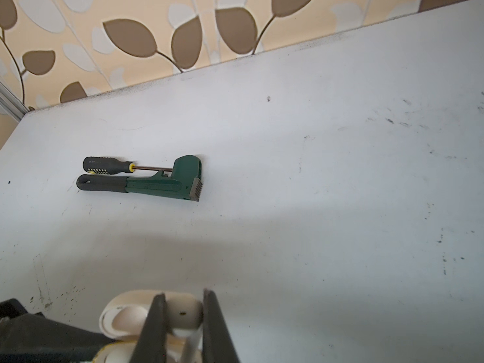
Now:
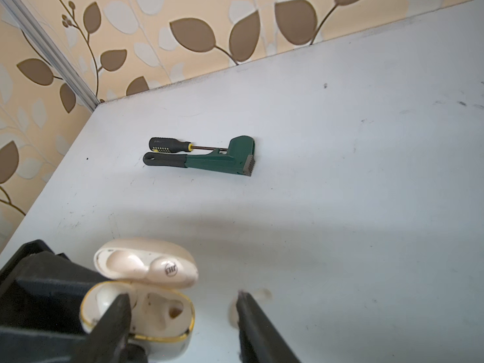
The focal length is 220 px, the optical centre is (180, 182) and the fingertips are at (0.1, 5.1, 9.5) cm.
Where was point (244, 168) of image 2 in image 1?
[190, 194]
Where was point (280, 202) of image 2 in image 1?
[230, 232]
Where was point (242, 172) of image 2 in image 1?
[189, 198]
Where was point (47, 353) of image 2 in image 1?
out of view
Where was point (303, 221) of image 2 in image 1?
[255, 254]
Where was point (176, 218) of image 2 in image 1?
[116, 257]
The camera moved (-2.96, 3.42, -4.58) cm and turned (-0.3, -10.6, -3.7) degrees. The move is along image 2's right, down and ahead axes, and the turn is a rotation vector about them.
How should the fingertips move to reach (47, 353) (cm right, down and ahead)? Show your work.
Match in image 1: out of view, so can't triangulate
Depth by eye ≈ 10.0 cm
Right of the camera ≈ -6.1 cm
Down from the camera ≈ 7.3 cm
Offset = (right, down, depth) − fingertips = (-6.1, 7.3, 10.0) − (0.1, 5.1, 9.5) = (-6.2, 2.2, 0.5) cm
Would closing now pinch that exact spot? no
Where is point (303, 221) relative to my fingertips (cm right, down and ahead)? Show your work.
Match in image 1: (255, 254)
Lens distortion: small
Corrected for the turn = (255, 254) rotated by (0.3, 10.6, 3.7) degrees = (298, 265)
Disparity in y = 265 − 221 = 44 px
Pixels from centre = 265 − 182 = 83 px
Depth = (focal length × move down − pixels from centre × move ahead) ÷ disparity = (220 × 3.42 − 83 × (-4.58)) ÷ 44 = (752.4 − (-380.14)) ÷ 44 = 1132.54 ÷ 44 = 25.7 cm
Right of the camera ≈ 14.4 cm
Down from the camera ≈ 4.3 cm
Offset = (right, down, depth) − fingertips = (14.4, 4.3, 25.7) − (0.1, 5.1, 9.5) = (14.3, -0.8, 16.2) cm
Would closing now pinch that exact spot? no
